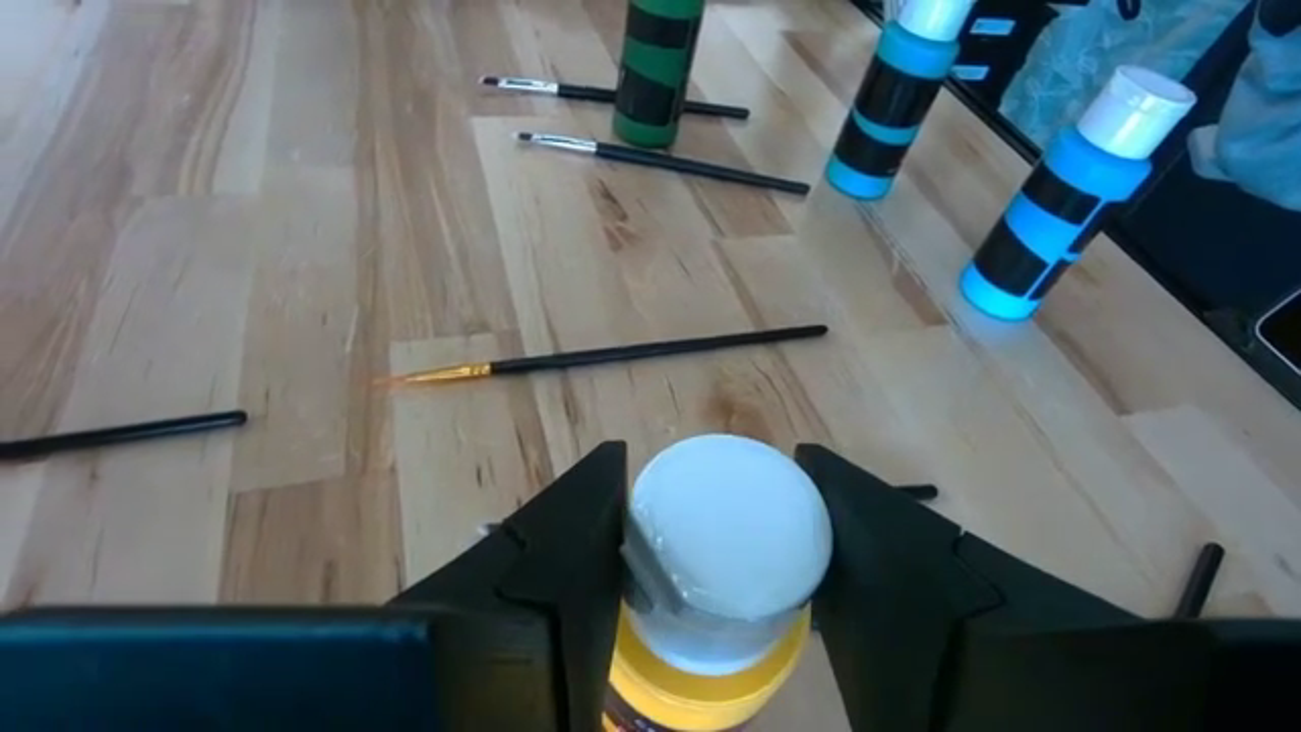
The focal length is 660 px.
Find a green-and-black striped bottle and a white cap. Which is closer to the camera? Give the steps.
Green-and-black striped bottle: pixel (655, 72), depth ≈ 29.7 cm
White cap: pixel (726, 533), depth ≈ 8.3 cm
Depths: 8.3 < 29.7
Answer: white cap
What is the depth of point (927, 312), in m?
0.279
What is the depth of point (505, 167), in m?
0.297
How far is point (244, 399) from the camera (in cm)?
19.7
